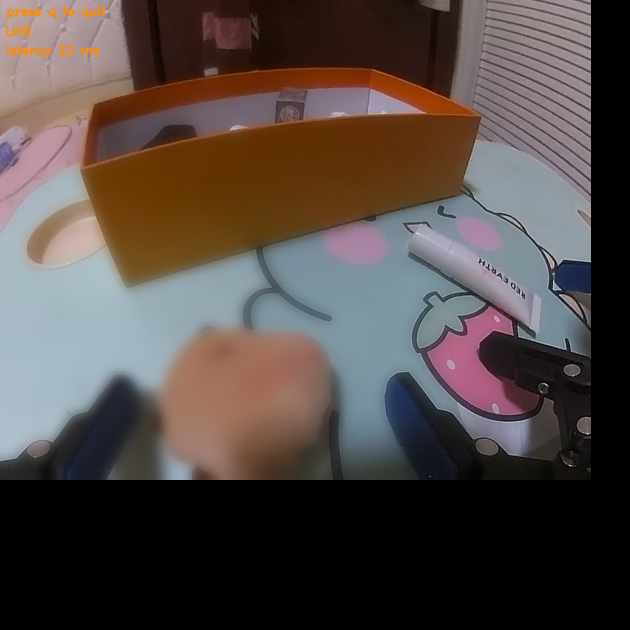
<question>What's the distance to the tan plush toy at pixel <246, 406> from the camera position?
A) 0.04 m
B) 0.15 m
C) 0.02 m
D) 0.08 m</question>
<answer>D)</answer>
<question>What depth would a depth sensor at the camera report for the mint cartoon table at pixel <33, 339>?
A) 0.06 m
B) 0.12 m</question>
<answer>B)</answer>
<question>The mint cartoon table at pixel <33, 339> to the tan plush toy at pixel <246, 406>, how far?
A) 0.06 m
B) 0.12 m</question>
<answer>B)</answer>
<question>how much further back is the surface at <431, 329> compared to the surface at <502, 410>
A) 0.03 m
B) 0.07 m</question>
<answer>A)</answer>
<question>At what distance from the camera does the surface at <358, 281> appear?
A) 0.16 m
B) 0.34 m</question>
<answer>A)</answer>
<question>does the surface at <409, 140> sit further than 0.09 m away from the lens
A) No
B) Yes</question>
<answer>B)</answer>
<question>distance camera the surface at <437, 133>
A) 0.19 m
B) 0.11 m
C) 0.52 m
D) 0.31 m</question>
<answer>A)</answer>
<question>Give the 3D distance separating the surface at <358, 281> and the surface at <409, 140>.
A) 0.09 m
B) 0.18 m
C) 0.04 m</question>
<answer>A)</answer>
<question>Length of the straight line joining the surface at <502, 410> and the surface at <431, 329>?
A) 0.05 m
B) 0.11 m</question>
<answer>A)</answer>
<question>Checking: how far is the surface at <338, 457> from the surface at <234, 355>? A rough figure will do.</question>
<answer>0.05 m.</answer>
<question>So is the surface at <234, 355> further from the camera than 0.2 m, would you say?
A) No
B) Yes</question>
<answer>A)</answer>
